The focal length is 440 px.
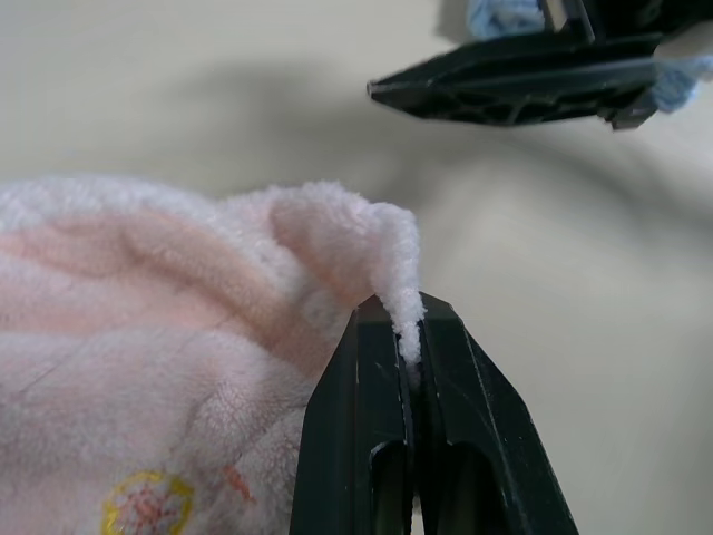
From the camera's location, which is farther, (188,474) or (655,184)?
(655,184)

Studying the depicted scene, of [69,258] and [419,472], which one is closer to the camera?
[419,472]

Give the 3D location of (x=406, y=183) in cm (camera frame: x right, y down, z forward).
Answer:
(2.3, -3.9, 20.3)

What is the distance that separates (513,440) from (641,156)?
0.262 m

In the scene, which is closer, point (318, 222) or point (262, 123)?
point (318, 222)

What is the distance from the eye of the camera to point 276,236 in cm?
11.1

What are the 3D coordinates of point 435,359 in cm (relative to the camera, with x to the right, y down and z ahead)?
(1.2, 1.4, 6.9)

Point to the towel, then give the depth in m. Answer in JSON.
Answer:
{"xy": [168, 302], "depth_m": 0.102}

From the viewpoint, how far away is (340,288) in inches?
4.11

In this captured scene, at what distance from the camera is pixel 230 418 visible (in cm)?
8.7

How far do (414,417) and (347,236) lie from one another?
46 millimetres

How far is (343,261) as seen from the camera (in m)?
0.102

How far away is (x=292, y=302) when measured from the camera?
0.341 ft

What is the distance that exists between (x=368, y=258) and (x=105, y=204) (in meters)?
0.061

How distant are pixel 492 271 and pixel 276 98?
0.134 metres

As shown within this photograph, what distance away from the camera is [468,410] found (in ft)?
0.204

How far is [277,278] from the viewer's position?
0.105m

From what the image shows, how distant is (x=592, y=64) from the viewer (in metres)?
0.120
